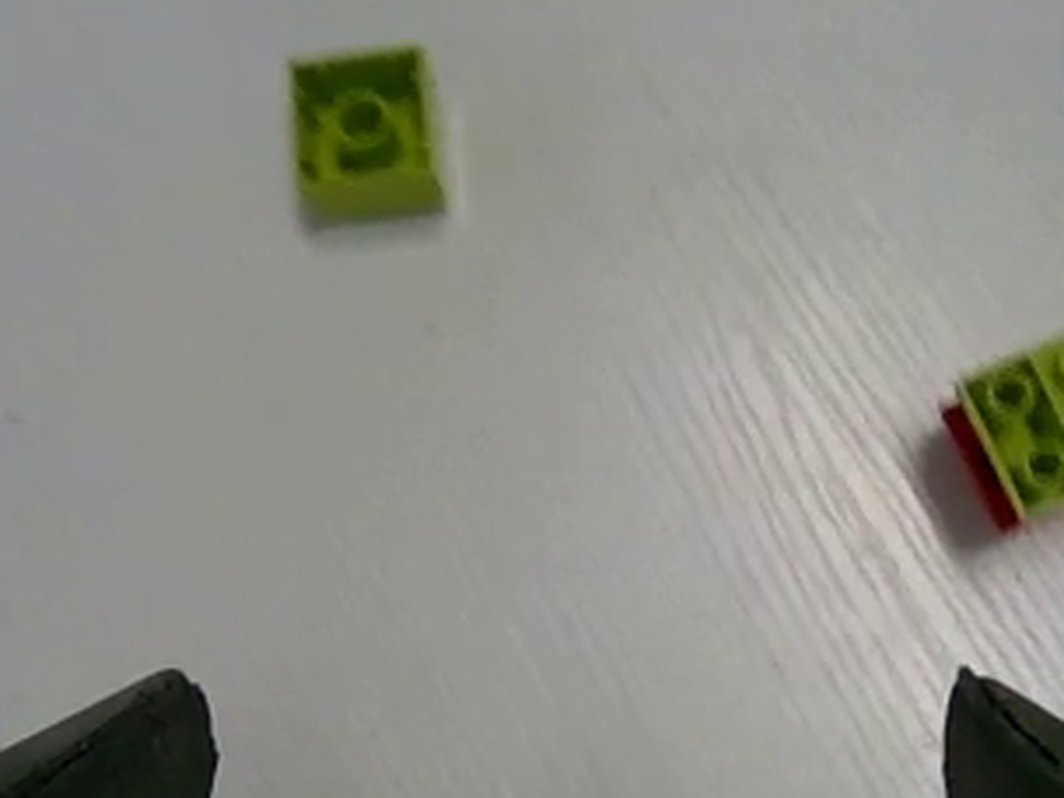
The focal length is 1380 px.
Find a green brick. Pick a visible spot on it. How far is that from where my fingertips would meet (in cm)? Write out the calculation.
Where the fingertips would meet: at (576, 709), depth ≈ 14.9 cm
Green brick: at (365, 124), depth ≈ 32.3 cm
Ahead = object depth - fingertip depth = 32.3 - 14.9 = 17.4 cm
Right of the fingertips ≈ -5.7 cm
Down from the fingertips ≈ -11.8 cm
Total distance = √(ahead² + right² + down²) = √(17.4² + (-5.7)² + (-11.8)²) = 21.8 cm
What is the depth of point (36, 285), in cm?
33.3
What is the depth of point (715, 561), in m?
0.314
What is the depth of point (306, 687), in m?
0.313
